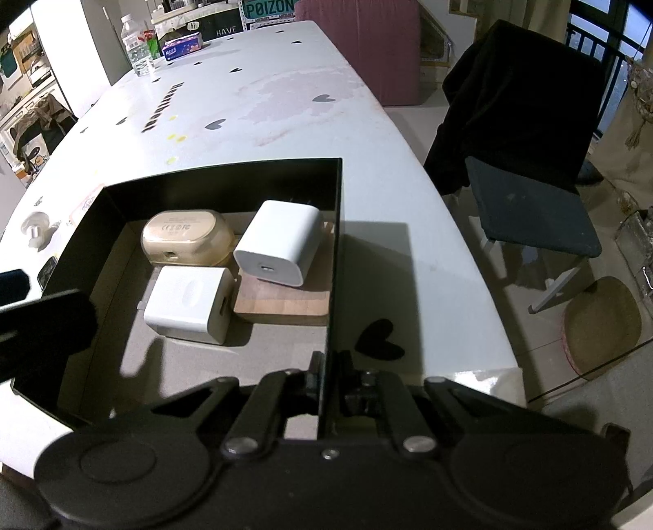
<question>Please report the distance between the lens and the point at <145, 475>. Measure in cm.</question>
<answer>4.0 cm</answer>
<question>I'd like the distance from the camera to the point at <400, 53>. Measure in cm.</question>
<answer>139.7 cm</answer>
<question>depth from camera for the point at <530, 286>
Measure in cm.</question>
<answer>101.0 cm</answer>
